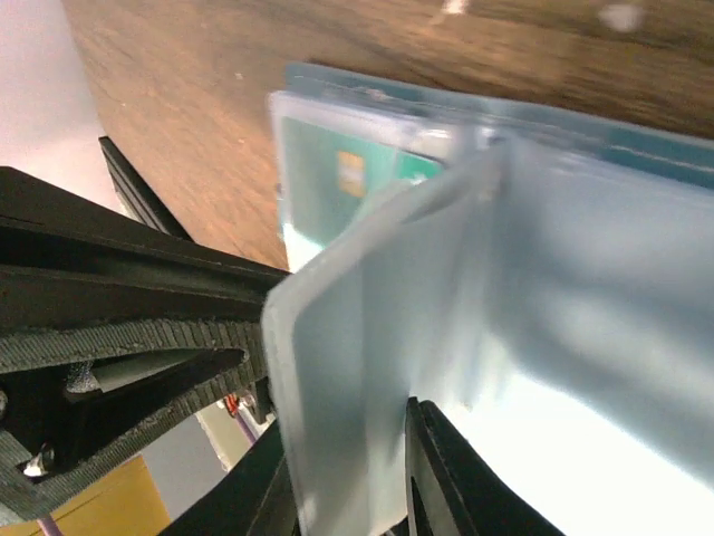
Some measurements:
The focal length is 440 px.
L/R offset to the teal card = left by 0.008 m
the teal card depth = 0.117 m
